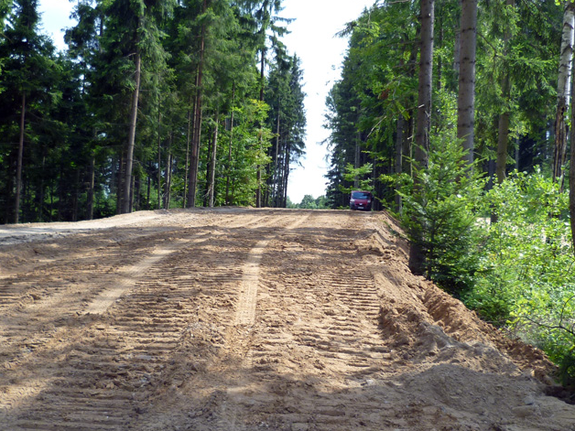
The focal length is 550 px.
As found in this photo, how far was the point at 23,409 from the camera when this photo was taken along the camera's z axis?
4.36 metres

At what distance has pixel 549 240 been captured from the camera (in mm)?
11172

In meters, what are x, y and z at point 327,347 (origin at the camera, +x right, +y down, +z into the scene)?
(0.44, 1.47, 6.03)

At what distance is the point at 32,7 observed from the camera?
98.6 ft

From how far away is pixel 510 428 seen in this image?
4.31 m

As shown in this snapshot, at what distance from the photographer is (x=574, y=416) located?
14.6 ft

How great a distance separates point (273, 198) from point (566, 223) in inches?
2343

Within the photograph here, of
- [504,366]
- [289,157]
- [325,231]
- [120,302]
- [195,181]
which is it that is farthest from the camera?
[289,157]

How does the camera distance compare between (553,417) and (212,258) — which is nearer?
(553,417)

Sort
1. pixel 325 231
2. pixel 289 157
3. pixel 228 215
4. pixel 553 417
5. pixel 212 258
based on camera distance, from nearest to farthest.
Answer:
pixel 553 417 < pixel 212 258 < pixel 325 231 < pixel 228 215 < pixel 289 157

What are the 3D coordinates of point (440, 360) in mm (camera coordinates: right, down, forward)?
(1582, 1493, 5574)

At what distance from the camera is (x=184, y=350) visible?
5611mm

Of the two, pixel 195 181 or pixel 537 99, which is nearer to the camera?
pixel 537 99

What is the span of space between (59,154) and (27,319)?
92.0ft

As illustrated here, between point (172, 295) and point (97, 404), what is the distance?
10.6 feet

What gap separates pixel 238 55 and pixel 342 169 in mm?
29739

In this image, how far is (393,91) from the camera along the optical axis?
15913mm

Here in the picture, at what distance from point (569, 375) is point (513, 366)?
520 mm

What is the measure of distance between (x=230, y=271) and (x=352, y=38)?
483 inches

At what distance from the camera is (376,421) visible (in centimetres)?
432

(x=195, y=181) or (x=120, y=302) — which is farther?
(x=195, y=181)

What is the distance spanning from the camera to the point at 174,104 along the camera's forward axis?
105 ft

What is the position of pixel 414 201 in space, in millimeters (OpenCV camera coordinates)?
(2407, -255, 10342)
